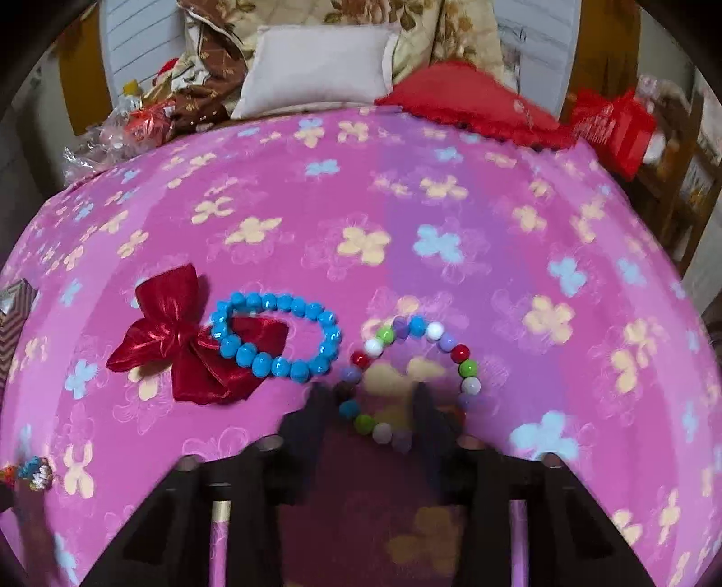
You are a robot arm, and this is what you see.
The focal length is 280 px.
(1) So how far away from us is the red satin bow at <172, 334> in this picture? Spell it out.
Solution: one hundred twenty-three millimetres
(2) Would you say the bedspread at <406, 190> or the red cushion at <474, 104> is farther from the camera?
Solution: the red cushion
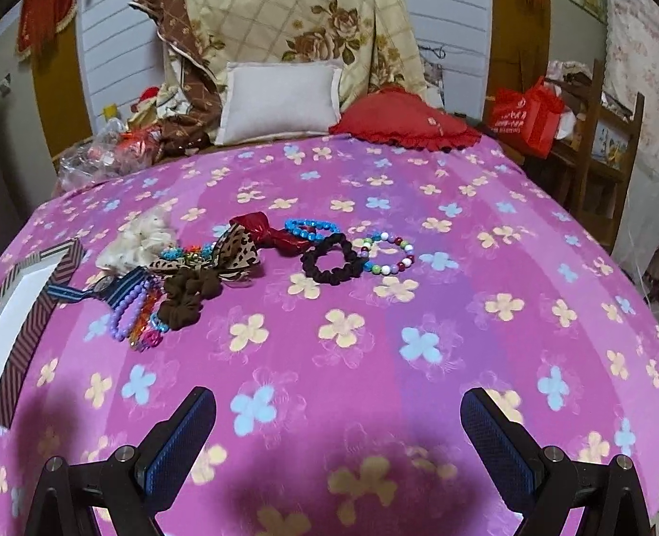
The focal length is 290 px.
(3) So how far away from us is the black scrunchie at <333, 259> in this picture? Spell it out.
Solution: three hundred twenty-seven millimetres
(4) Would you say the spot at <202, 160> or the red bag at <529, 114> is farther from the camera?
Solution: the red bag at <529, 114>
